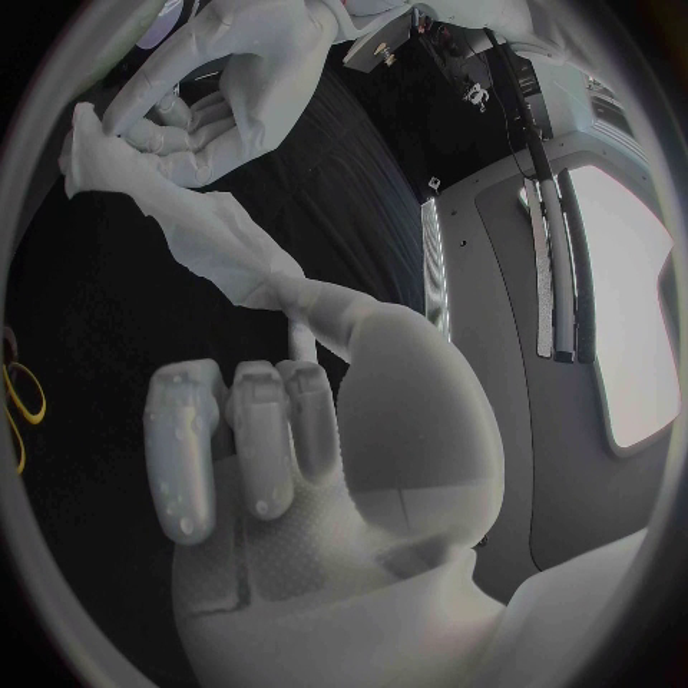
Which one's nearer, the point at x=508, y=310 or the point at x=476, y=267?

the point at x=508, y=310

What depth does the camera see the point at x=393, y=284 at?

1.3 meters

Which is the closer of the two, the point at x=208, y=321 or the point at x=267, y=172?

the point at x=208, y=321

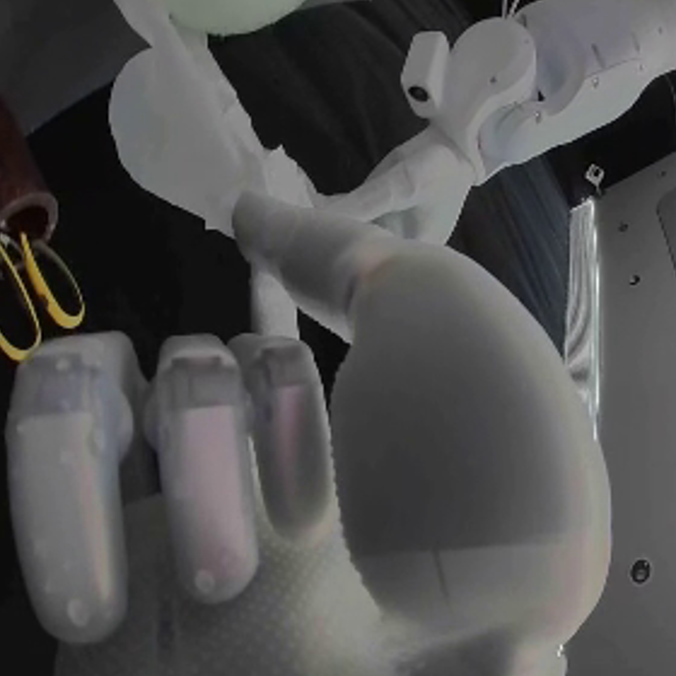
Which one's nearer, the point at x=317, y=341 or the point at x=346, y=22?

the point at x=317, y=341

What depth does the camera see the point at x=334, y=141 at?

0.9 meters

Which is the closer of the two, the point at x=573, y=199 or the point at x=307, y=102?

the point at x=307, y=102

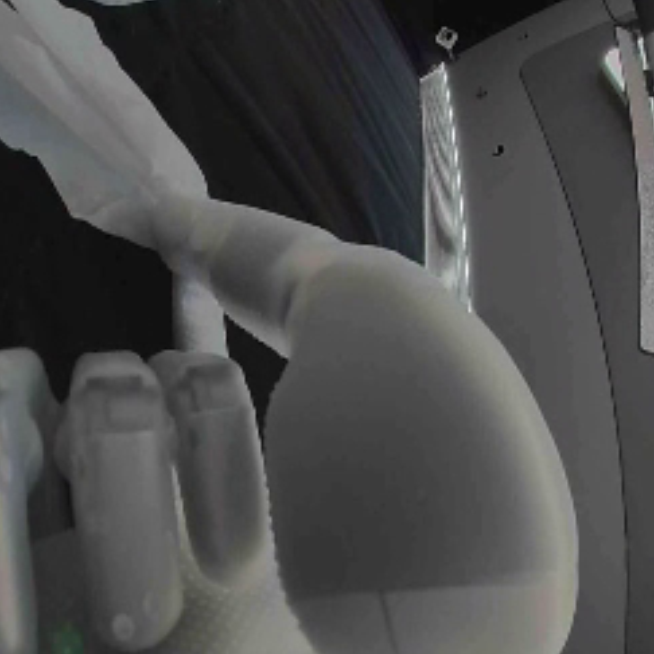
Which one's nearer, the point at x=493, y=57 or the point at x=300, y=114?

the point at x=300, y=114

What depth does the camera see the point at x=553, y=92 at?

1.8 meters

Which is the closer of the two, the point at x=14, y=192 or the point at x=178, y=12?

the point at x=14, y=192

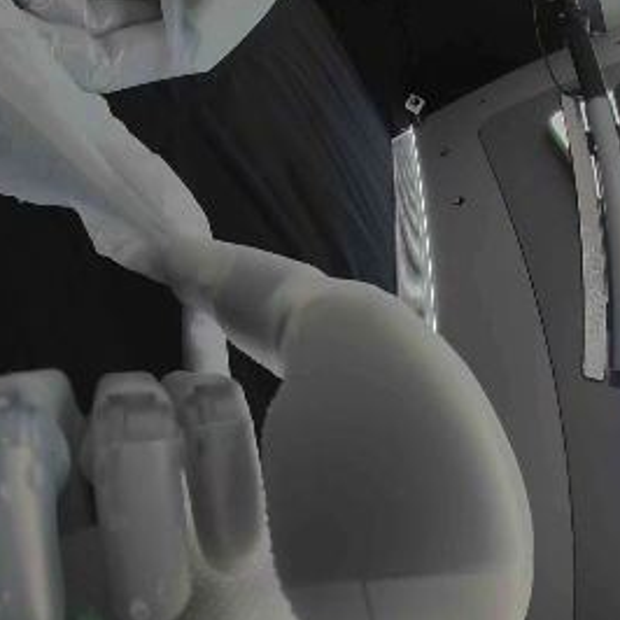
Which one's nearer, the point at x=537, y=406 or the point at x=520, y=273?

the point at x=537, y=406

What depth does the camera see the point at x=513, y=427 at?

1.2 meters

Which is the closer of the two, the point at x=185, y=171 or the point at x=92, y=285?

the point at x=92, y=285

